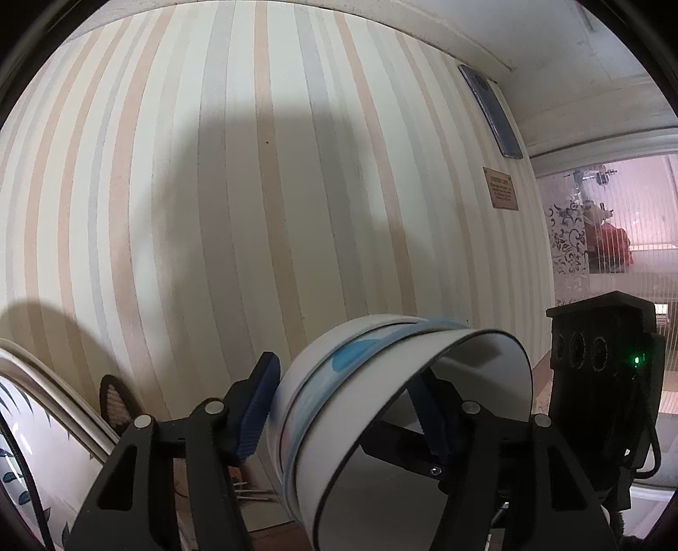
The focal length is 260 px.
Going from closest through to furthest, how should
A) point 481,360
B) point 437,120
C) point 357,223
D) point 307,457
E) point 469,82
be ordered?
point 307,457
point 481,360
point 357,223
point 437,120
point 469,82

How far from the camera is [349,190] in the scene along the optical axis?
16.2 centimetres

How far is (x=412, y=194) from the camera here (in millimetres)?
186

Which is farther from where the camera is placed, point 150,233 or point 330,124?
point 330,124

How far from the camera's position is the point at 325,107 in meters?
0.154

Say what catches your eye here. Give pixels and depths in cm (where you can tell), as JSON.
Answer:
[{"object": "striped cloth", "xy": [212, 212], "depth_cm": 12.6}, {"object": "dark phone", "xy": [492, 110], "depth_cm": 25.2}, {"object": "inner white bowl", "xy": [381, 502], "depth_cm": 10.5}, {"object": "small brown card", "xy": [500, 189], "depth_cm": 24.9}, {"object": "leaf-patterned plate", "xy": [26, 445]}]

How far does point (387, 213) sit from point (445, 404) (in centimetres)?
13.5

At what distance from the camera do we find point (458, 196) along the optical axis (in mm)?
211

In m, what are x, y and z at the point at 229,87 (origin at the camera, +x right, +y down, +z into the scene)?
(-0.075, -0.134, 0.124)

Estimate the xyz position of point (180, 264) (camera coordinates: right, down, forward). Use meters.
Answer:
(-0.086, -0.013, 0.119)

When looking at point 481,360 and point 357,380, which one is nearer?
point 357,380

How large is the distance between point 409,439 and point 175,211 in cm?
16.5

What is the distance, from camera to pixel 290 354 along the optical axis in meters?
0.146

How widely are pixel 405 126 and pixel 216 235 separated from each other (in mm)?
174

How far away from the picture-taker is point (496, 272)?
0.780 ft

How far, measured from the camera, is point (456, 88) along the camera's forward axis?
0.741ft

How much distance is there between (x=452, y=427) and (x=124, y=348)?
0.158 meters

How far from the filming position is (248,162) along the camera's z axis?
134 millimetres
